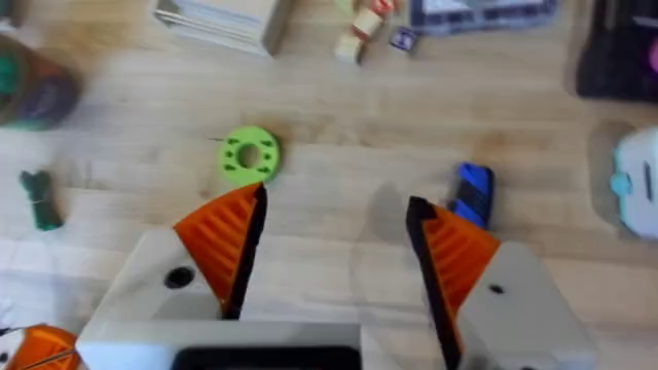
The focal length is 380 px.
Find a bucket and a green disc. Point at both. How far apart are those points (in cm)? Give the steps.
Bucket: pixel (39, 90), depth ≈ 53.8 cm
Green disc: pixel (250, 137), depth ≈ 54.0 cm
Offset across the image ≈ 30.9 cm
Depth offset = 54.0 − 53.8 = 0.2 cm
Distance = √(offset across the image² + depth offset²) = √(30.9² + 0.2²) = 30.9 cm
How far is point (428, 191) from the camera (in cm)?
51.6
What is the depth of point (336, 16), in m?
0.558
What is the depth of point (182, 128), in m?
0.578
